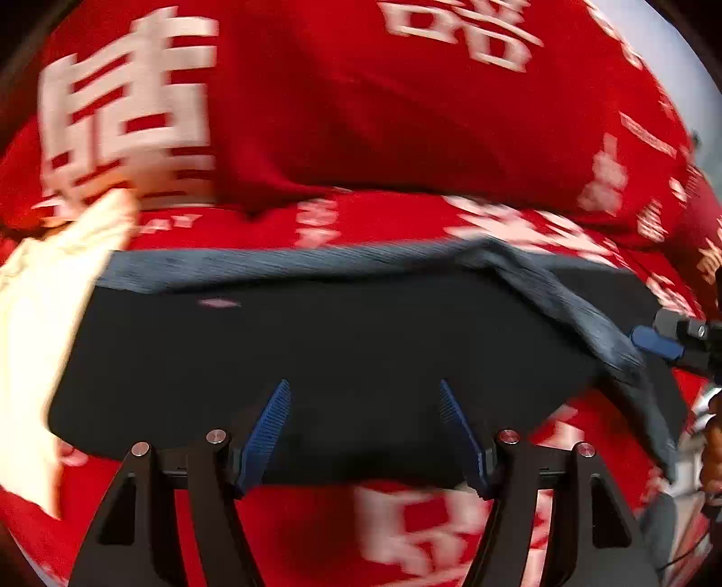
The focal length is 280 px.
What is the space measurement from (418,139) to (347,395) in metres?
0.293

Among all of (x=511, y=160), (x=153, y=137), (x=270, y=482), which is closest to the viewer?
(x=270, y=482)

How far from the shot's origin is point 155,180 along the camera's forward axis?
259 millimetres

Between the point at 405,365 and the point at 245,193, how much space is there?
0.284 meters

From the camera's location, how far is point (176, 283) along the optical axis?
227 millimetres

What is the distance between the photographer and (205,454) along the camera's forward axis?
67 millimetres

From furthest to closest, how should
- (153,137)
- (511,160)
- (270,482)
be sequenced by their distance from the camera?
(511,160), (153,137), (270,482)

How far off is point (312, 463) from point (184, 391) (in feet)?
0.380

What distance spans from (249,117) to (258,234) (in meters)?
0.150

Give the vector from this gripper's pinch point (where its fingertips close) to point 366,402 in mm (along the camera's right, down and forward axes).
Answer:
(2, 36, 69)

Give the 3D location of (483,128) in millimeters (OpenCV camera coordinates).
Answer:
(154, -230, 277)

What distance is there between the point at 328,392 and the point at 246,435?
5.00 inches

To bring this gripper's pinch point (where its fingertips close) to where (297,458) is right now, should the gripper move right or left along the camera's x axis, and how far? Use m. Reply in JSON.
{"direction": "left", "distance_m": 0.046}

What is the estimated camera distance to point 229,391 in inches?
7.55

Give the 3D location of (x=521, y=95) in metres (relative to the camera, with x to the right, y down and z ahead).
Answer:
(0.212, -0.285, 0.245)

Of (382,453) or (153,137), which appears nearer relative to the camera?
(382,453)

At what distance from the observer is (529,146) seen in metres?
0.294

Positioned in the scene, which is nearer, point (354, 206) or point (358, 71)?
point (358, 71)

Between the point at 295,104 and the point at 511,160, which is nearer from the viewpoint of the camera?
the point at 295,104

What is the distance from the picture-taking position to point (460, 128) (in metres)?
0.278

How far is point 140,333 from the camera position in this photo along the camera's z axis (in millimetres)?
194

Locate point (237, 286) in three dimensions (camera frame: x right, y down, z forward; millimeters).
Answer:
(-118, -20, 241)

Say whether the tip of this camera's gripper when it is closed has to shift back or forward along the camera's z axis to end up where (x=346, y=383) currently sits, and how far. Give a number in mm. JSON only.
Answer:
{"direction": "forward", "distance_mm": 78}

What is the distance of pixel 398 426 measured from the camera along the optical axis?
0.188 m

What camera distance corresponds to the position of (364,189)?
351 mm

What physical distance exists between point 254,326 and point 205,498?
18.5 centimetres

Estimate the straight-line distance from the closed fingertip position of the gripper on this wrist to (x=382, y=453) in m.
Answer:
0.083
